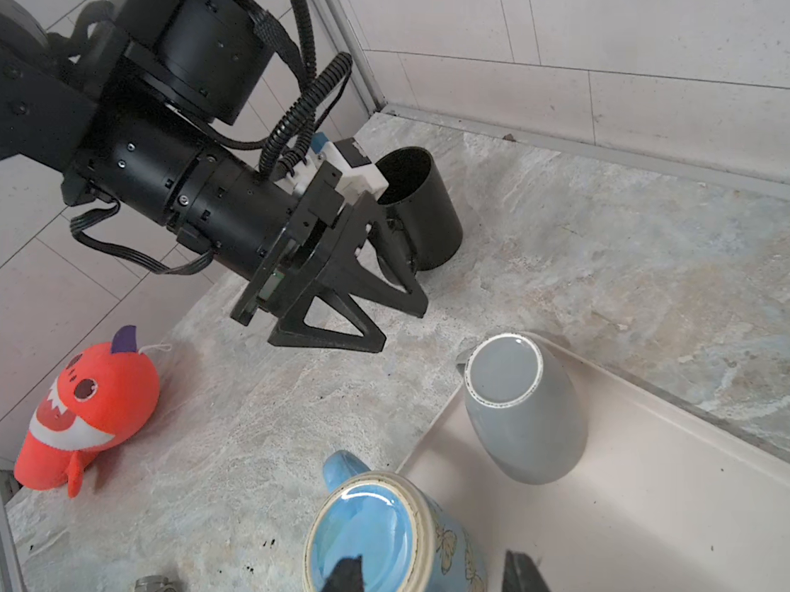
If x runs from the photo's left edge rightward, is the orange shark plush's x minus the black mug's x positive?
No
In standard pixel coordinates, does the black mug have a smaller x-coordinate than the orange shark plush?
No
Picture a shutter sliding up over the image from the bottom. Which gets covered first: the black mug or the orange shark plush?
The orange shark plush
